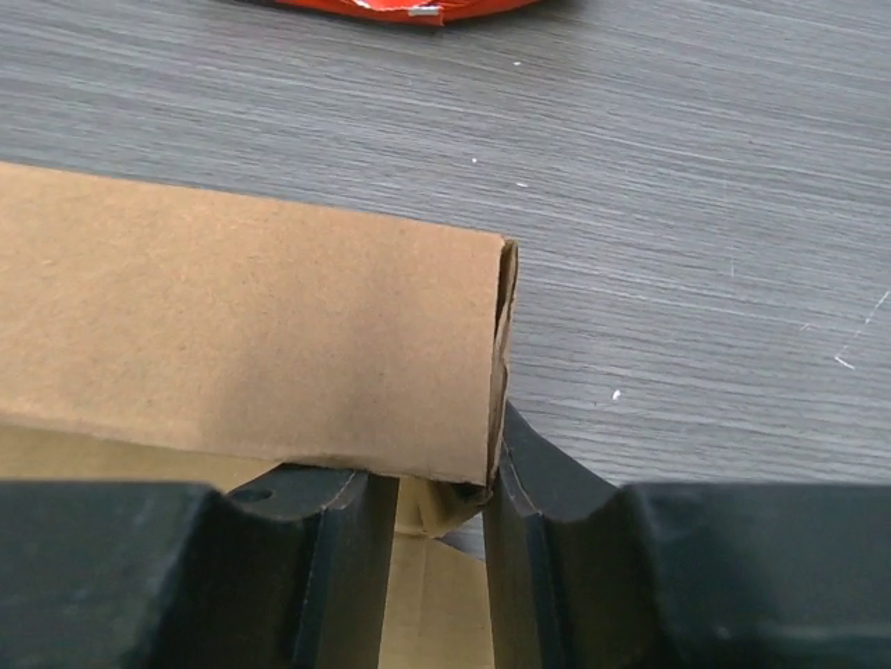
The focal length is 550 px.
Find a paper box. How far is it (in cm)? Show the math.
Position in the image: (184, 319)
Endpoints: (227, 455), (265, 200)
Span in the image = √((265 − 227)² + (455 − 200)²) = 258 px
Physical span ≈ 4.8 cm
Distance = focal length × physical span ÷ span in the image = 550 × 4.8 ÷ 258 = 10.2 cm
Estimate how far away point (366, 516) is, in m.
0.089
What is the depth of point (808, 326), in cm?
21.1
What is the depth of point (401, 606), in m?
0.162
